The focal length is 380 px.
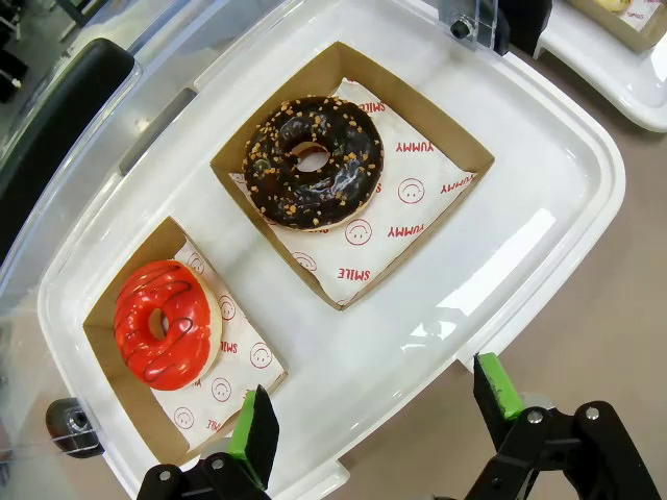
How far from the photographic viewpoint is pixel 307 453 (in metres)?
0.226

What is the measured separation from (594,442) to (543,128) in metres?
0.217

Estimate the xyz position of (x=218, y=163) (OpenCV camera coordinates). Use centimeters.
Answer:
(-8.1, -6.5, 25.5)

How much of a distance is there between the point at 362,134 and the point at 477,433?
0.686ft

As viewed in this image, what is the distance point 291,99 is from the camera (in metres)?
0.249

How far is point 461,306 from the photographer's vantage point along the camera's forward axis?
0.227 m

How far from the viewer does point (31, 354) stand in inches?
11.98

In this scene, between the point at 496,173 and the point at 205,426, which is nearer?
the point at 496,173

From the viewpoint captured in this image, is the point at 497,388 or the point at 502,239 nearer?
the point at 497,388

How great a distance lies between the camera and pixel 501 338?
199 millimetres

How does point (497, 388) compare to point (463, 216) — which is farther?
point (463, 216)

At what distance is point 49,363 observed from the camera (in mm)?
293

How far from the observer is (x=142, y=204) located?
0.964 ft

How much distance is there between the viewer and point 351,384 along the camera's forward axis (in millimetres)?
236

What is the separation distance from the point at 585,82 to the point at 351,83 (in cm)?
18.6

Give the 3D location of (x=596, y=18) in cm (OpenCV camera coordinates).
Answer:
(22.3, -20.0, 21.5)

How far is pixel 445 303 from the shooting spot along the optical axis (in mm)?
230

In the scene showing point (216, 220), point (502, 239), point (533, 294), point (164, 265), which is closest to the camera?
point (533, 294)

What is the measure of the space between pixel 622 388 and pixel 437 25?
0.987 ft

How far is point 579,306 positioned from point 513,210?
0.262 feet

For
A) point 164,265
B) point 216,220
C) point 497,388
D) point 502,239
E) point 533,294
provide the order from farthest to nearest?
point 216,220, point 164,265, point 502,239, point 533,294, point 497,388

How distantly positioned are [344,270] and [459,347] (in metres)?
0.089

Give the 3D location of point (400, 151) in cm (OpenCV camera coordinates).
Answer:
(4.7, -7.1, 24.8)
